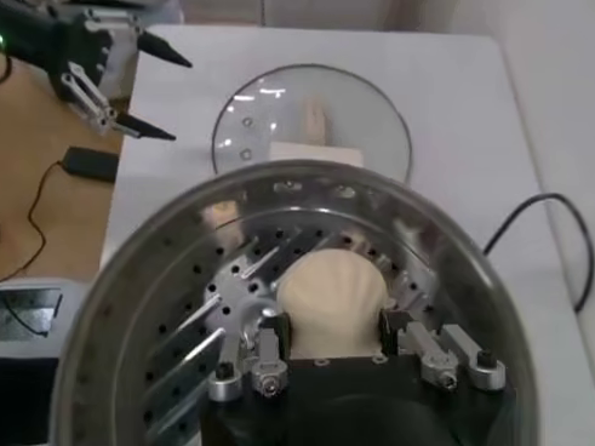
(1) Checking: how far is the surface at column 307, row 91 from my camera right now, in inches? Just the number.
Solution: 23.0
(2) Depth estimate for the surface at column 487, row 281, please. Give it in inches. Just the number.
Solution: 10.5
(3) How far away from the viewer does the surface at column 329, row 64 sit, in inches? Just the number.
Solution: 24.0
